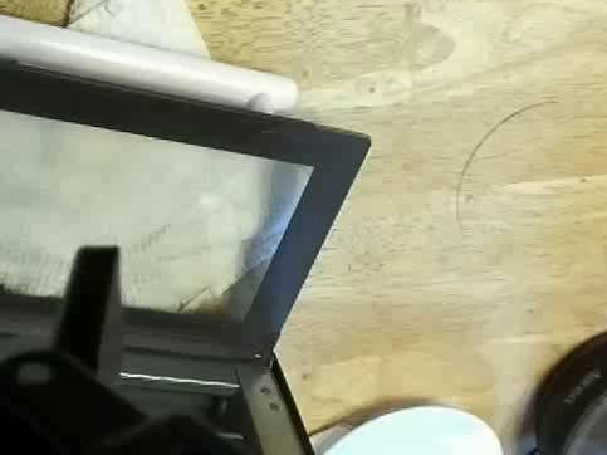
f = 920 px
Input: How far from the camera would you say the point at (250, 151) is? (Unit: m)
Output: ~0.505 m
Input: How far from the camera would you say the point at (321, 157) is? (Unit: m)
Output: ~0.519 m
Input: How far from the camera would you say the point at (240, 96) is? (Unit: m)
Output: ~0.523 m
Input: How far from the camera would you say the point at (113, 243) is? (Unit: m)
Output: ~0.549 m
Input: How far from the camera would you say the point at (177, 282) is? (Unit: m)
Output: ~0.579 m
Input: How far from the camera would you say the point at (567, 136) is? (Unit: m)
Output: ~0.642 m
